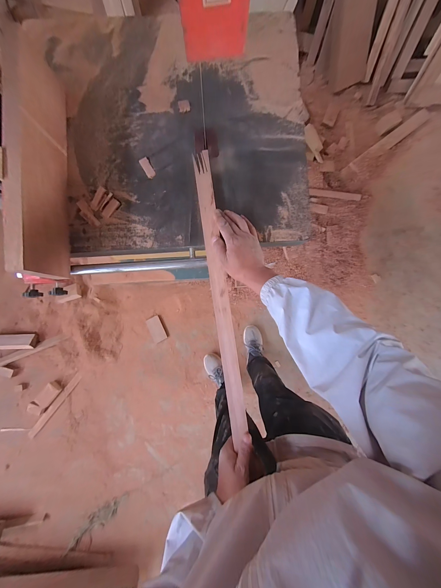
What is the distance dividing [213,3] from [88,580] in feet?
6.544

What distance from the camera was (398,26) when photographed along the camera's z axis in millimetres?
1109

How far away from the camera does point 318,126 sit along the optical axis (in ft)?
4.400

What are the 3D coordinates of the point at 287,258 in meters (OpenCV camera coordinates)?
(0.404, -0.216, 1.303)

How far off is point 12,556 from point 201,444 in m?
1.010

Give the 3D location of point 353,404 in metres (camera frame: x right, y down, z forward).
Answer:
(0.163, 0.135, 0.264)

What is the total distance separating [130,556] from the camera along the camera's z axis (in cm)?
111.0

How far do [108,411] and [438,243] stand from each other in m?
2.267

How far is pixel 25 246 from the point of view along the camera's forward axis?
362 mm

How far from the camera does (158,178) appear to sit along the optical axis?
49.0 centimetres

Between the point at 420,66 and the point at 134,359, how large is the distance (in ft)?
7.665

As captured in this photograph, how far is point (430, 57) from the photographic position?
1169mm

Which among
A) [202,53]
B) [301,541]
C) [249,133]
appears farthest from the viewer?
[249,133]

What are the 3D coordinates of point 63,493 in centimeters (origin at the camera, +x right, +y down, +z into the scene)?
(-82.8, 105.2, 113.5)

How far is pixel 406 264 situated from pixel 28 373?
2.360 metres

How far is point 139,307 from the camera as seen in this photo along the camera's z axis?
4.285 feet

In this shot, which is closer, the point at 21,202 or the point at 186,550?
the point at 186,550

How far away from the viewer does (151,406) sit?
124.5cm

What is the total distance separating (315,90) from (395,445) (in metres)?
1.893

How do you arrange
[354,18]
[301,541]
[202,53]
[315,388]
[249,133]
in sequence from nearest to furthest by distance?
[301,541] < [202,53] < [315,388] < [249,133] < [354,18]

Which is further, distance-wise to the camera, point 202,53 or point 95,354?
point 95,354

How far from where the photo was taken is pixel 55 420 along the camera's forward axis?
3.868 feet
